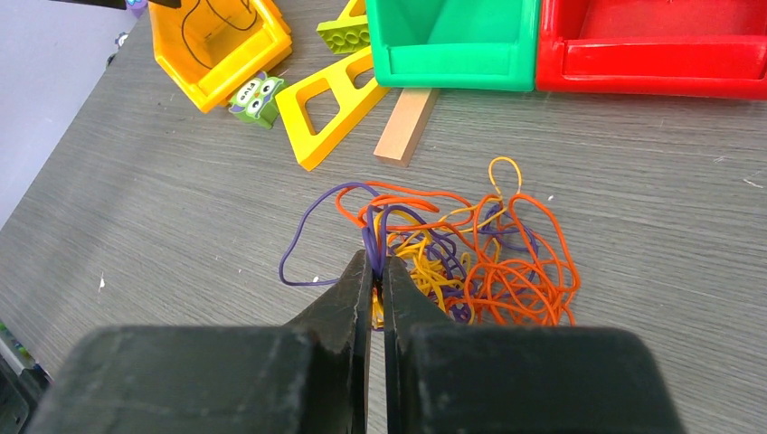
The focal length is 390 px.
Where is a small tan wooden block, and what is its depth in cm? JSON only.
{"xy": [401, 137], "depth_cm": 29.3}
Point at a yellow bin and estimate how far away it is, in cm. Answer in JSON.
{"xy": [222, 38], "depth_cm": 49.7}
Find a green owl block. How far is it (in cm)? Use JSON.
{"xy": [254, 103], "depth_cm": 38.4}
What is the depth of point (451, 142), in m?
0.29
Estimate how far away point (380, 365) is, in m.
0.25
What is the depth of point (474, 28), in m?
0.32
